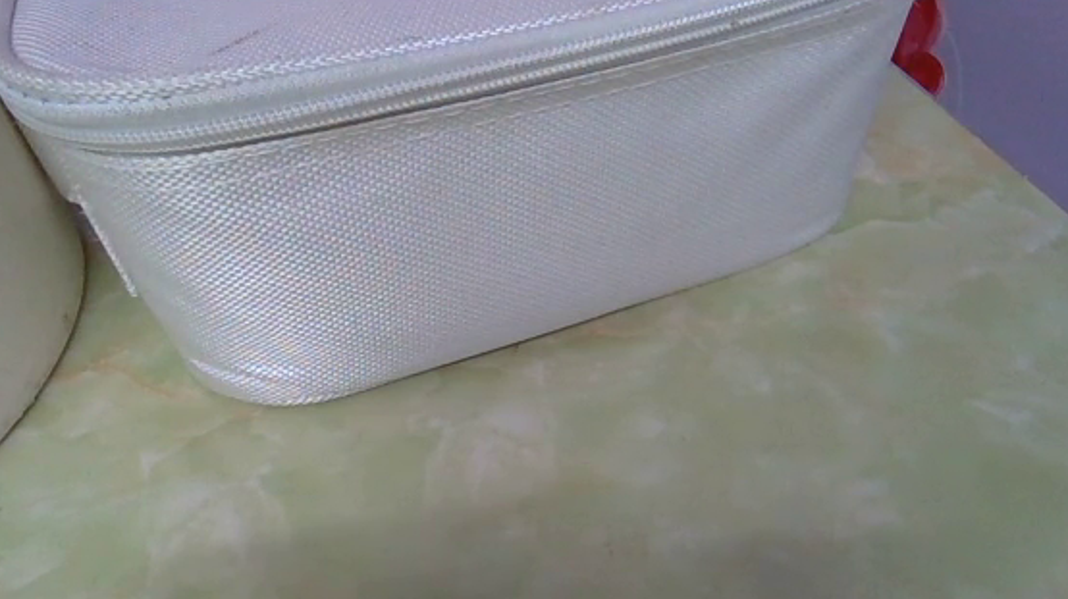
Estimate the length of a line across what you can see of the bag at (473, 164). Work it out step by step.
Actual span: about 20.9 cm
Endpoints: (47, 164), (853, 164)
Span in pixels = 853 - 47 = 806 px
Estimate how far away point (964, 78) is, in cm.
36.4
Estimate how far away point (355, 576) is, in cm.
17.2
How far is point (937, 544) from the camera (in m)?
0.171
